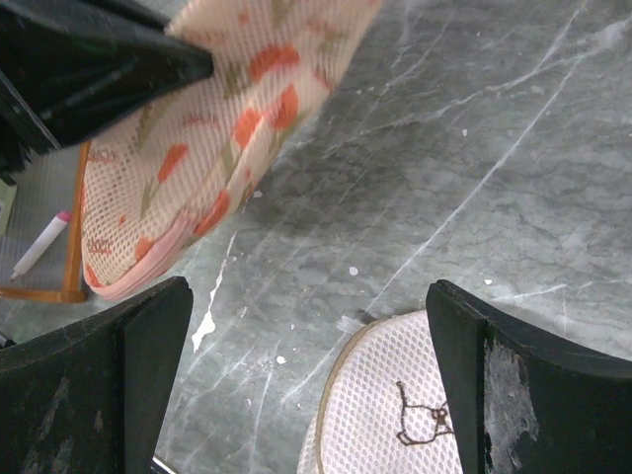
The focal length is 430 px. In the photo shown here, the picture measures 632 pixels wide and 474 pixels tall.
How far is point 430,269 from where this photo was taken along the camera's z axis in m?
0.31

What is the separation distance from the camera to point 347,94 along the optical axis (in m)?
0.35

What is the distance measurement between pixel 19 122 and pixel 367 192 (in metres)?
0.23

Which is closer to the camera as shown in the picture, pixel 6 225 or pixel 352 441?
pixel 352 441

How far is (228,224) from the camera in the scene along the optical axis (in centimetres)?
38.9

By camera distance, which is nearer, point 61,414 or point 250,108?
point 61,414

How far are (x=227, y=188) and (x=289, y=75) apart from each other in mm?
64

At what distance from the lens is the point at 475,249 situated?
295mm

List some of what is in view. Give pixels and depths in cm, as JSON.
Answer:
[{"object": "laundry bag", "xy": [185, 178], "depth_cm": 20.5}]

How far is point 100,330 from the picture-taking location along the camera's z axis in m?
0.10

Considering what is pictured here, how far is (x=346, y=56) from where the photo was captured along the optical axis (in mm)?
223

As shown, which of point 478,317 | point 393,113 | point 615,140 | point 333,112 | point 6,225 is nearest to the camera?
point 478,317

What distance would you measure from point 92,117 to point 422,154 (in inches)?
8.71

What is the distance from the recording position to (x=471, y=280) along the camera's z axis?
0.965ft

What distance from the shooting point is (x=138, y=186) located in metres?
0.21

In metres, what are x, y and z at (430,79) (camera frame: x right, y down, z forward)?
(0.087, -0.120, 0.324)

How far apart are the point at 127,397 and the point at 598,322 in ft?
0.89

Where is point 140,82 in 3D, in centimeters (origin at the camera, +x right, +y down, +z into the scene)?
(-7.8, -6.9, 19.0)
